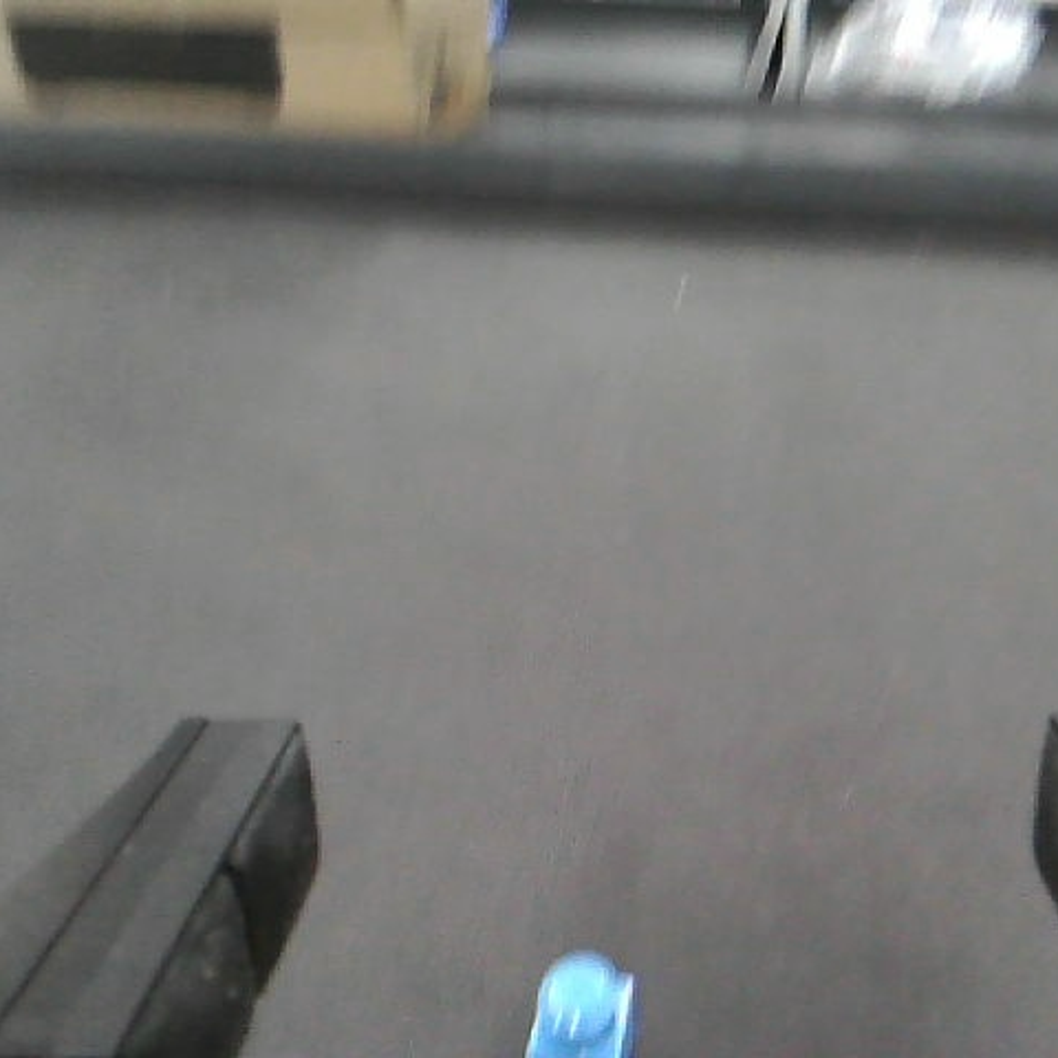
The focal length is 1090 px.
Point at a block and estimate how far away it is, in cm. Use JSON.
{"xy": [580, 1012], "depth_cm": 37.2}
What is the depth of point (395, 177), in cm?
100.5
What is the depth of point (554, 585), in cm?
61.8
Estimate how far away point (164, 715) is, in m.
0.541
